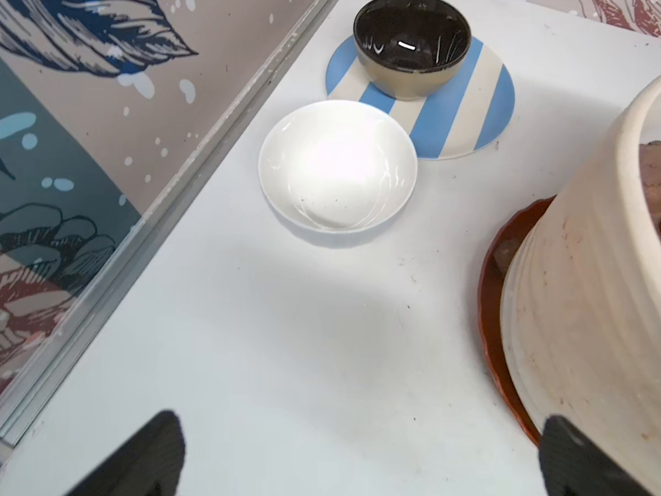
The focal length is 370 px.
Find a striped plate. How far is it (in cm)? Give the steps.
Location: (457, 120)
Opposite edges: (328, 96), (514, 99)
Span in pixels = √((514 − 328)² + (99 − 96)²) = 186 px
Physical span ≈ 19.7 cm
Distance from the camera = focal length × physical span ÷ span in pixels = 370 × 19.7 ÷ 186 = 39.2 cm
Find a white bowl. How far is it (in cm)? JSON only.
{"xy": [339, 163], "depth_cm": 32.8}
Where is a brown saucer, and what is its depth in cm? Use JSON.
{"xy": [487, 307], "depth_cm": 27.7}
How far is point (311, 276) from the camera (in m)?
0.301
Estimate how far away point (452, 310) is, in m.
0.291
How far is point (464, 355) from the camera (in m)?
0.275
